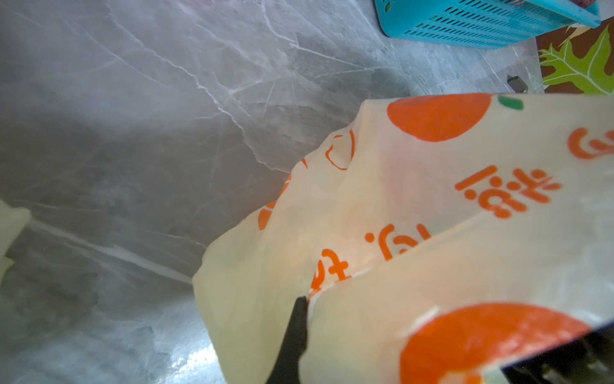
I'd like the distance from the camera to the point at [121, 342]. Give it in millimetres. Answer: 119mm
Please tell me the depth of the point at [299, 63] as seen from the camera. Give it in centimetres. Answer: 18.9cm
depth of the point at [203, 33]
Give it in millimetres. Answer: 154mm
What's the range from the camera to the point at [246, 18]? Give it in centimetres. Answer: 17.0cm
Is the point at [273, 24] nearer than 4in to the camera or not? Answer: No
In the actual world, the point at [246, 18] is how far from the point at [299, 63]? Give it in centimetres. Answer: 5.1cm
